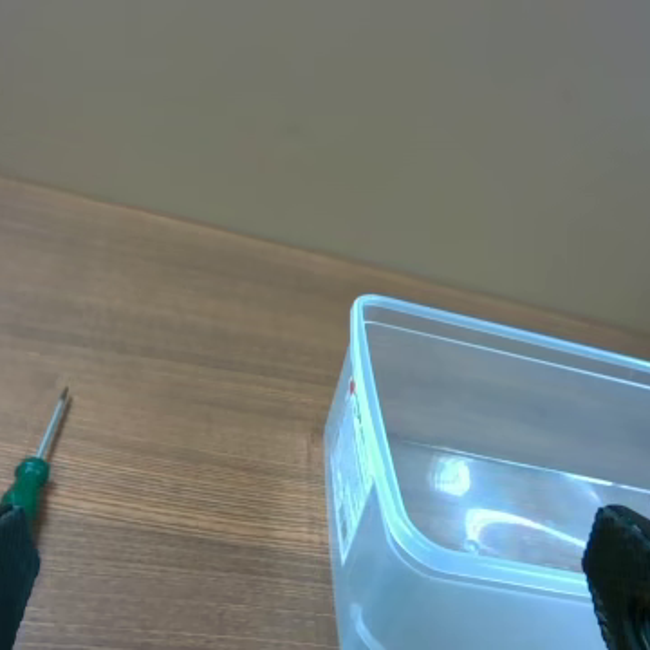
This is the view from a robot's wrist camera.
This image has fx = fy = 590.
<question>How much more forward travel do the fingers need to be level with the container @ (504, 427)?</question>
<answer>The remaining forward travel before the fingers are even with the container @ (504, 427) is 9.7 inches.</answer>
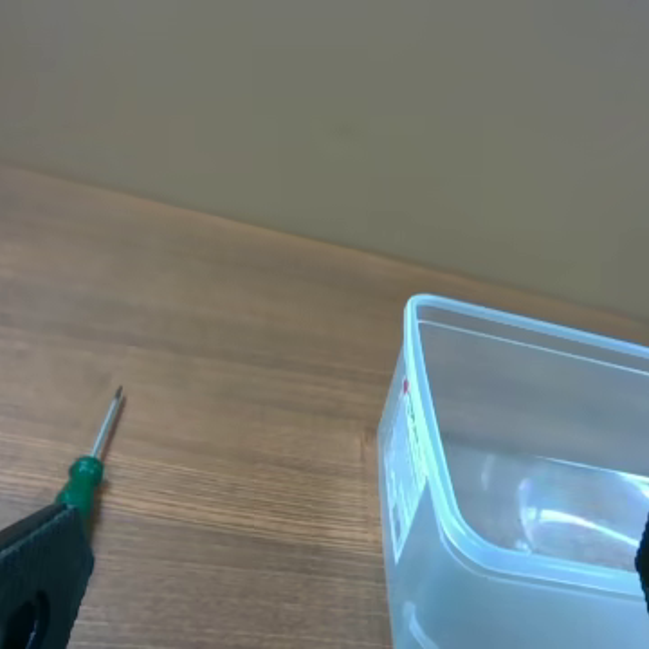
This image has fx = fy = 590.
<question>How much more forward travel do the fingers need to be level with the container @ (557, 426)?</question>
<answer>The remaining forward travel before the fingers are even with the container @ (557, 426) is 9.7 inches.</answer>
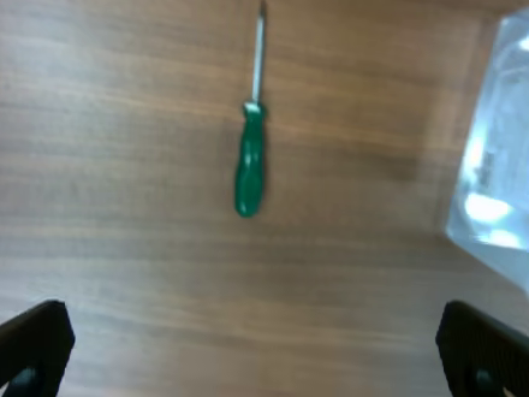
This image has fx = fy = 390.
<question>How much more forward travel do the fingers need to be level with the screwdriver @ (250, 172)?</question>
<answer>The remaining forward travel before the fingers are even with the screwdriver @ (250, 172) is 6.0 inches.</answer>
